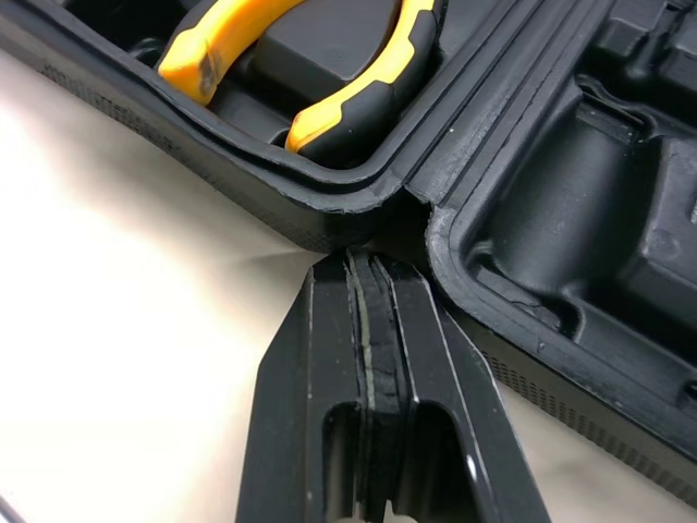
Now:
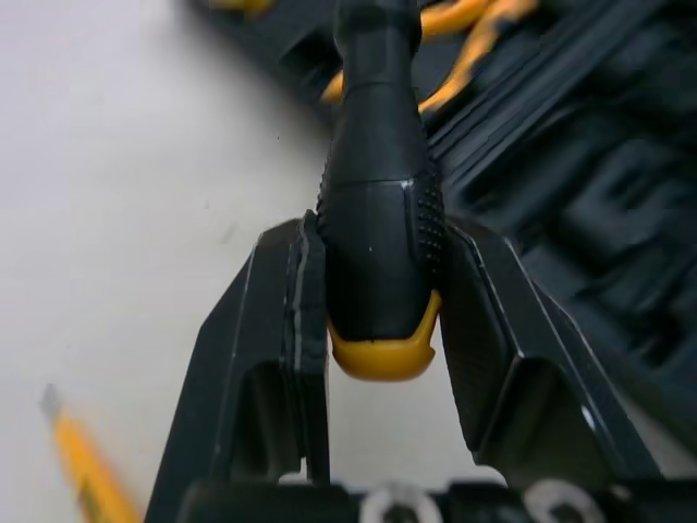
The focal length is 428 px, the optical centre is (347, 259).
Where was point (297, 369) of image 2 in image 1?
on the gripper
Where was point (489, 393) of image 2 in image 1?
on the gripper
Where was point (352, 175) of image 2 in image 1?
moved
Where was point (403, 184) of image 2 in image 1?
moved
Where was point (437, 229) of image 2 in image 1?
on the gripper
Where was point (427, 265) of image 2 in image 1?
moved
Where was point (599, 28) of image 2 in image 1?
out of view
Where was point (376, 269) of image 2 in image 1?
moved
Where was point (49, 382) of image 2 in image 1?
out of view
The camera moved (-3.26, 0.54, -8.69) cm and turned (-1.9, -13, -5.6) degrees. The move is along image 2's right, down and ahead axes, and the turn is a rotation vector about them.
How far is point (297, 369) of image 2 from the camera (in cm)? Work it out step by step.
In image 1: it moves with the camera, so can't triangulate
Depth: about 5.7 cm
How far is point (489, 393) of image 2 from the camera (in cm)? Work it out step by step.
In image 1: it moves with the camera, so can't triangulate
Depth: about 6.3 cm
